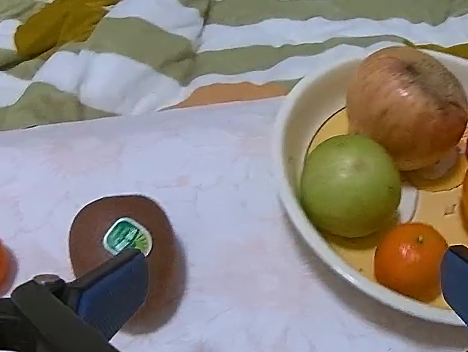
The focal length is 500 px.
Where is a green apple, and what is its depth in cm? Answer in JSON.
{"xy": [349, 187], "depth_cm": 23.4}
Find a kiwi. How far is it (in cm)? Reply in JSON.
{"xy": [124, 232], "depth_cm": 20.9}
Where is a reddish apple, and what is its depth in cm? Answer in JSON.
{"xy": [407, 105], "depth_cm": 25.4}
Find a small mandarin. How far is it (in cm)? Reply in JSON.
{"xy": [409, 259], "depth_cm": 22.4}
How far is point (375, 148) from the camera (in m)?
0.244
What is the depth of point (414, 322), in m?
0.236
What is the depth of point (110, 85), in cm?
54.8
